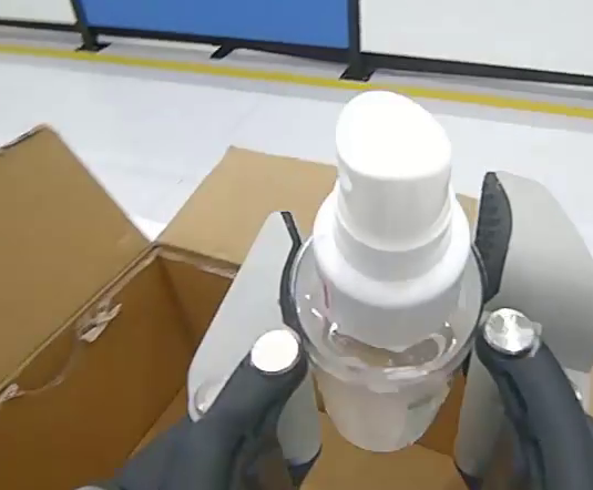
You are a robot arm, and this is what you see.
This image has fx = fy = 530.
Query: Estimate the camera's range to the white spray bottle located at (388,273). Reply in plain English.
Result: From the lens, the white spray bottle located at (388,273) is about 0.3 feet away.
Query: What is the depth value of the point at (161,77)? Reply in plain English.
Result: In this image, the depth of the point at (161,77) is roughly 8.6 feet.
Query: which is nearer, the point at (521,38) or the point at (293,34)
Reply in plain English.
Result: The point at (521,38) and the point at (293,34) differ in depth, and the closer of them is the point at (521,38).
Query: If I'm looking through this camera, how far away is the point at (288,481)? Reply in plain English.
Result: The depth of the point at (288,481) is 0.3 feet.
